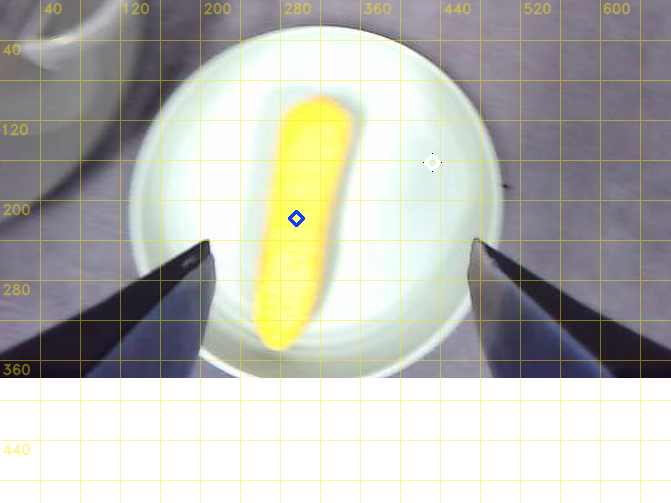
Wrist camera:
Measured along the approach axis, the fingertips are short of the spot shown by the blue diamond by fourteen centimetres.
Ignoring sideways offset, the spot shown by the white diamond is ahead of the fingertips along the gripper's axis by nineteen centimetres.
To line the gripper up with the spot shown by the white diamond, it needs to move five centimetres right.
